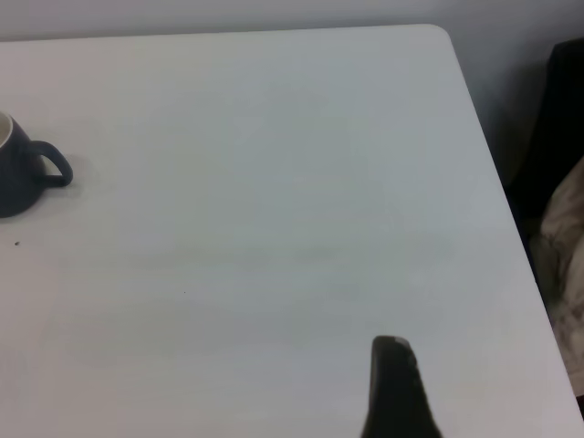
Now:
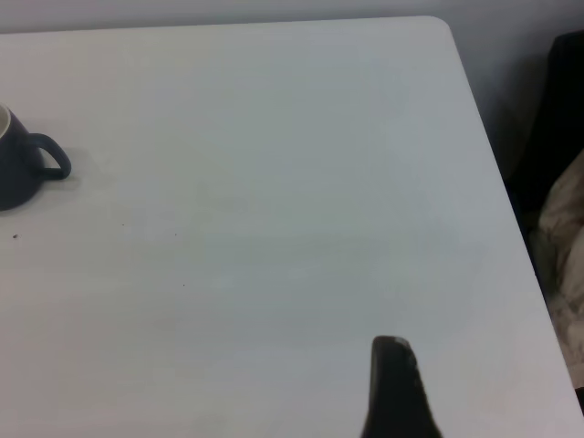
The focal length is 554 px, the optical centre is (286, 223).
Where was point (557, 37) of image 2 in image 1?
[556, 45]
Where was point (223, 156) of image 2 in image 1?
[223, 163]
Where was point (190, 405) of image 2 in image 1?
[189, 411]
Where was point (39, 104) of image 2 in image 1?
[42, 112]
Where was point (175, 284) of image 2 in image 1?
[175, 289]
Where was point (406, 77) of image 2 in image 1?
[405, 84]
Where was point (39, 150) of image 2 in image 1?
[41, 157]
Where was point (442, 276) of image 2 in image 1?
[442, 282]
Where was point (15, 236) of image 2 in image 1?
[16, 243]
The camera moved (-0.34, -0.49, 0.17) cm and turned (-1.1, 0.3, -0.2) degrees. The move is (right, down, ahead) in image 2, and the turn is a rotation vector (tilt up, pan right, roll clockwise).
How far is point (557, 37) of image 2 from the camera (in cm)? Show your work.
Match in image 1: (556, 45)
Lens distortion: small
With the camera's turn undone = (556, 45) rotated by (1.1, -0.3, 0.2) degrees = (555, 35)
Shift in x = 555 - 557 = -2 px, too small to triangulate
Estimated depth ≈ 82.8 cm
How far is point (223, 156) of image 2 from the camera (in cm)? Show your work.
Match in image 1: (223, 163)
Lens distortion: small
With the camera's turn undone = (223, 163) rotated by (1.1, -0.3, 0.2) degrees = (220, 152)
Shift in y = 152 - 156 = -4 px, too small to triangulate
Estimated depth ≈ 62.6 cm
